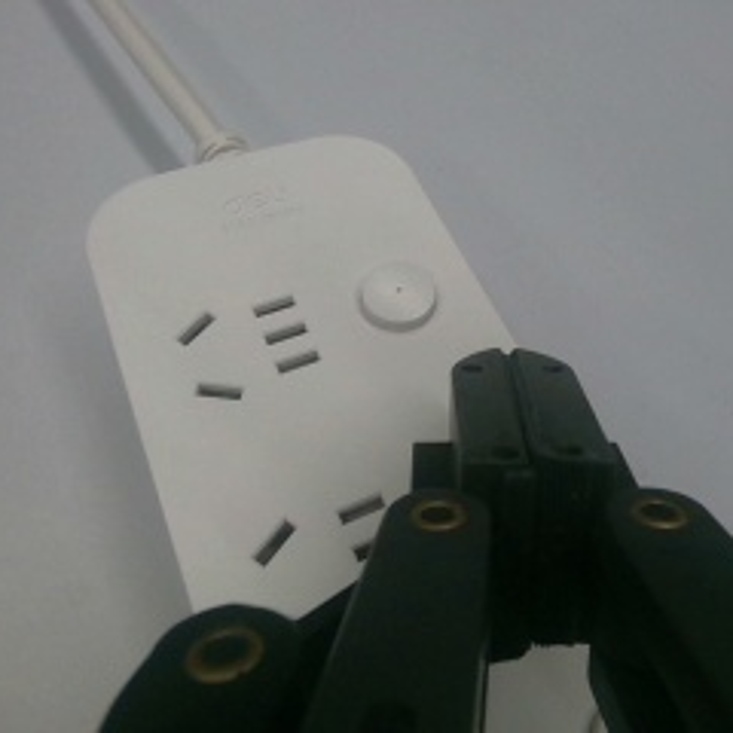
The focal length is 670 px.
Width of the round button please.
1.4 cm.
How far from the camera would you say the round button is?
12.5 cm.
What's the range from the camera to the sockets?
11.8 cm.
